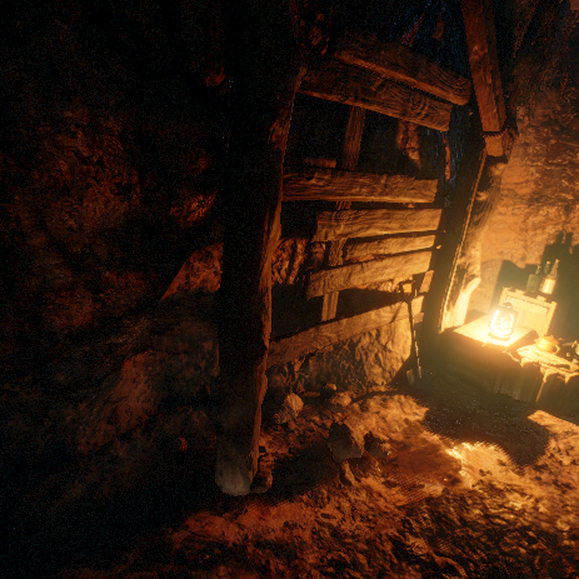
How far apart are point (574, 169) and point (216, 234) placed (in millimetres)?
5098

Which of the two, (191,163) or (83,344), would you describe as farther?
(83,344)

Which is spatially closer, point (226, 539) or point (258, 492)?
point (226, 539)

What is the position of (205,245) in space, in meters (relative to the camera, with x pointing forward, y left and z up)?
(3.23, 0.68, 0.35)

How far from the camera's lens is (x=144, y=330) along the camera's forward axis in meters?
3.31

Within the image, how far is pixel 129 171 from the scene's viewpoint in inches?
95.2

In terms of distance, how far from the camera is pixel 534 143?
5663 millimetres

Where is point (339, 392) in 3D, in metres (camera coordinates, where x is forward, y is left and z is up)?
(4.28, -0.53, -1.10)

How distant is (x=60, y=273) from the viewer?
2420mm

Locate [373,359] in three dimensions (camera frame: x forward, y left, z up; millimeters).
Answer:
(4552, -952, -801)

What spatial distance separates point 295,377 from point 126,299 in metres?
2.12

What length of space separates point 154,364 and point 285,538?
1.81 metres

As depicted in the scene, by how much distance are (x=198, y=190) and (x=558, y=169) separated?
208 inches

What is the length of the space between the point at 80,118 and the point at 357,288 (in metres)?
3.13

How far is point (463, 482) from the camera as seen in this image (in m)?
3.21

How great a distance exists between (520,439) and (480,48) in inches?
138

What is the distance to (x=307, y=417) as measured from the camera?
4.01m

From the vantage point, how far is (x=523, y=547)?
8.74 feet

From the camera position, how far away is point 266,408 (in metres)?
3.91

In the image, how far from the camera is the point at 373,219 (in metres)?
3.65

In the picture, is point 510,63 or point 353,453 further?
point 510,63

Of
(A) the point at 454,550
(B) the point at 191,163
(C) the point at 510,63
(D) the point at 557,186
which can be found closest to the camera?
(B) the point at 191,163

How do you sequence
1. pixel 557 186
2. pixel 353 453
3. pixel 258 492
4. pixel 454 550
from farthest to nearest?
1. pixel 557 186
2. pixel 353 453
3. pixel 258 492
4. pixel 454 550
